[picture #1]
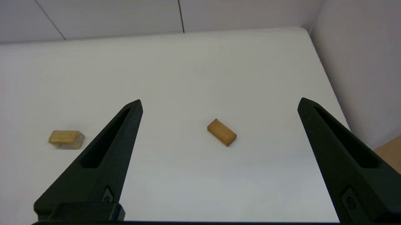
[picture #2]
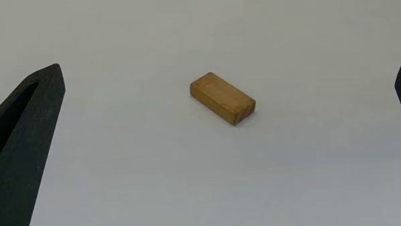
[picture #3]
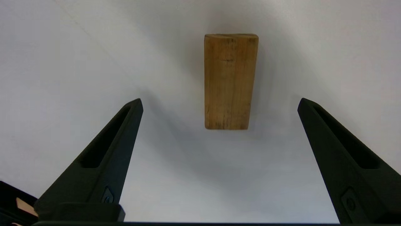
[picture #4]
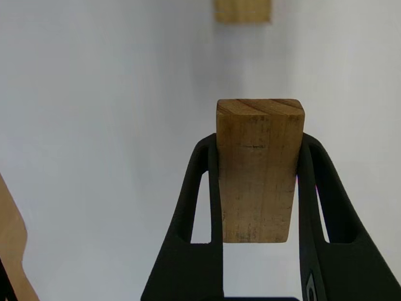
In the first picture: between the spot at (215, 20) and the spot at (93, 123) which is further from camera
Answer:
The farther one is the spot at (215, 20).
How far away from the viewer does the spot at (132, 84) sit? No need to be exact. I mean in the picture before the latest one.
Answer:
I'd estimate 17 centimetres.
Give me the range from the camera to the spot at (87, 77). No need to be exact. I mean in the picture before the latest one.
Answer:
Depth: 17 centimetres.
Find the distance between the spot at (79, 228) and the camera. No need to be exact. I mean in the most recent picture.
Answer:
Approximately 33 centimetres.
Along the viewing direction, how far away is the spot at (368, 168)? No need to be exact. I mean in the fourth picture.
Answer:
Maybe 35 centimetres.
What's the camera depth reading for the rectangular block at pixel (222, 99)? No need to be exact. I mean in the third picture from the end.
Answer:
Roughly 40 centimetres.
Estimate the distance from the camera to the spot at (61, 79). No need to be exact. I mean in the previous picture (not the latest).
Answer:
Around 17 centimetres.
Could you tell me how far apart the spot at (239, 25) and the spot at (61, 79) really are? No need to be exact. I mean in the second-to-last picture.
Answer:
Somewhere around 15 centimetres.
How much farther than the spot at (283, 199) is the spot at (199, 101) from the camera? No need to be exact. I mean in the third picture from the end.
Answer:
Something like 7 centimetres.
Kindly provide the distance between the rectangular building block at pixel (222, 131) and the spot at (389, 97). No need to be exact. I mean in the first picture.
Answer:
My estimate is 32 centimetres.
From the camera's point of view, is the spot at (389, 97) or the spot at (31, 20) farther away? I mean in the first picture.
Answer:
Probably the spot at (31, 20).
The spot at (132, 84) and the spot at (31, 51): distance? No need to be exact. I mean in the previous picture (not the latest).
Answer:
It's about 8 centimetres.
